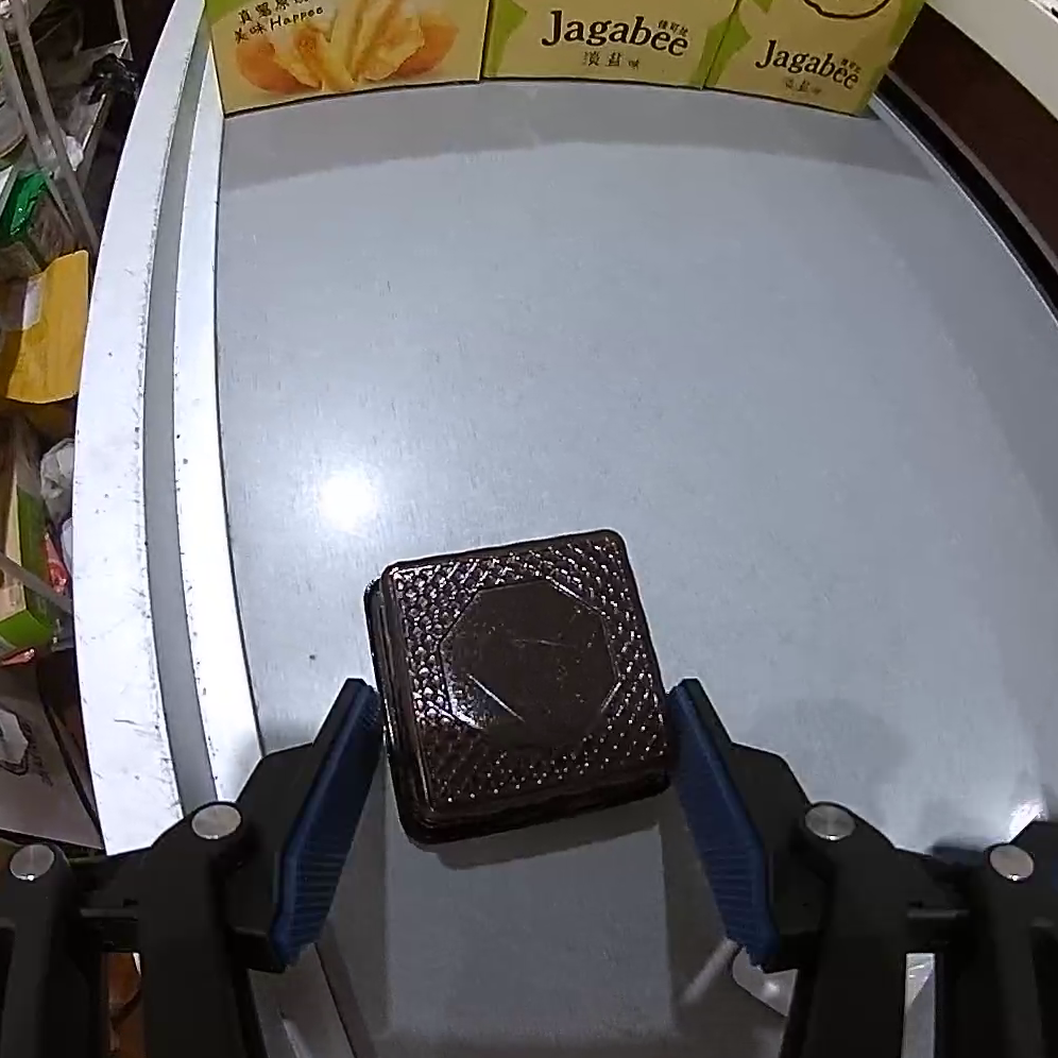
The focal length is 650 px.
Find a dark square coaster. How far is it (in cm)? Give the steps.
Position in the image: (515, 657)
Edge pixels: (386, 708), (655, 662)
Apparent size = sqrt((655 - 386)**2 + (708 - 662)**2) = 273 px
Physical size ~ 4.6 cm
Depth = focal length * physical size / apparent size = 650 * 4.6 / 273 = 11.0 cm
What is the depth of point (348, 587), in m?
0.134
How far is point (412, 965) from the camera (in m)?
0.107
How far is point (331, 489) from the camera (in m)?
0.142
